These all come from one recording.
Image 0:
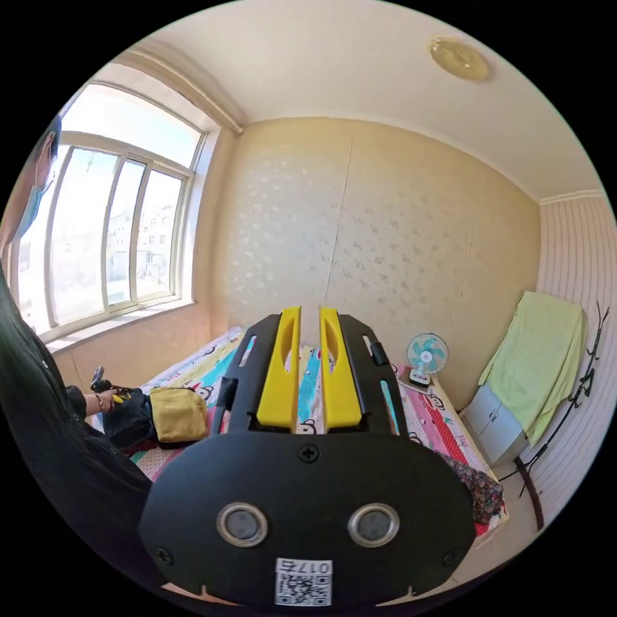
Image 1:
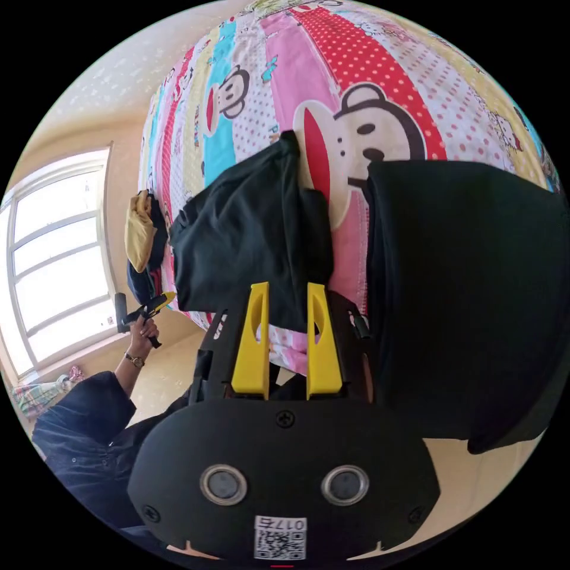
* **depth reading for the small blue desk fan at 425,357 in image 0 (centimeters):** 133
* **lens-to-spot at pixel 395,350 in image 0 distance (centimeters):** 161
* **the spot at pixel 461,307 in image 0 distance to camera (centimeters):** 138
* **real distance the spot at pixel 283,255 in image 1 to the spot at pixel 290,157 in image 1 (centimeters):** 15
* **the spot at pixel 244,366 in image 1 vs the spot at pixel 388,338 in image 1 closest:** spot at pixel 244,366 in image 1
